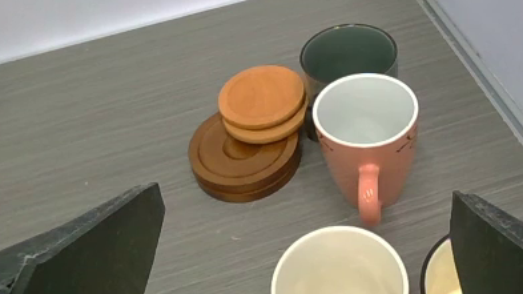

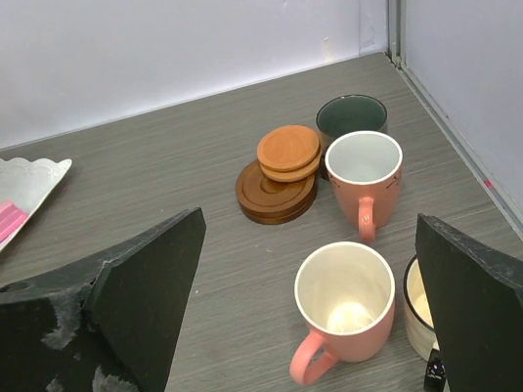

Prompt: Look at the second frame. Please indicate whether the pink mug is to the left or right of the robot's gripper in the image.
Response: right

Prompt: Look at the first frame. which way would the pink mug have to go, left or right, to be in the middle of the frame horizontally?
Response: left

